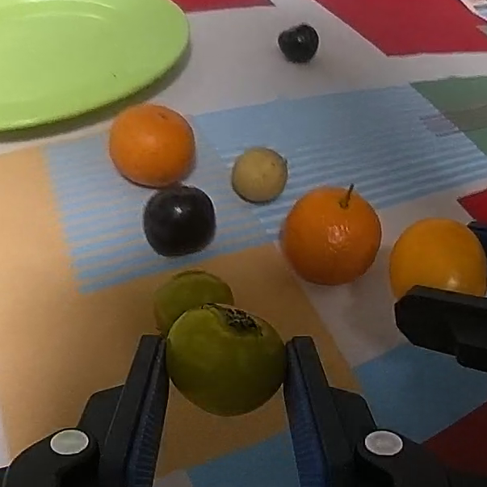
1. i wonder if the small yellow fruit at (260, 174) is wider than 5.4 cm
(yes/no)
No
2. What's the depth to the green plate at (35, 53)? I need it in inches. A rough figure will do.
12 in
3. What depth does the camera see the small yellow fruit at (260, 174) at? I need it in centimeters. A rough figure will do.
22 cm
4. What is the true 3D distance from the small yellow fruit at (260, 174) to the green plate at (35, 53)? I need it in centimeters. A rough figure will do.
20 cm
